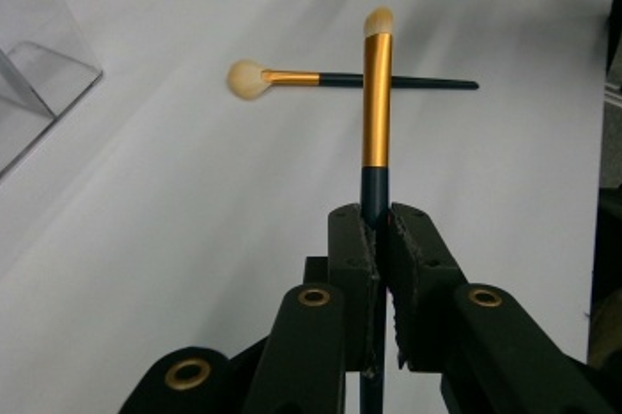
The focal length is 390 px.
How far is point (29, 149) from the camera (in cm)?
20.3
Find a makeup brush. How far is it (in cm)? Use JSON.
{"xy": [252, 76], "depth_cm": 23.3}
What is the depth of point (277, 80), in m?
0.237
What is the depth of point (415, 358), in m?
0.066
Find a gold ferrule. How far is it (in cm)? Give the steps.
Pixel: (376, 75)
Endpoints: (377, 34), (377, 165)
Size in the image = 165 - 34 = 131 px
Actual size ~ 3.2 cm
Depth = focal length * actual size / size in the image = 390 * 3.2 / 131 = 9.5 cm
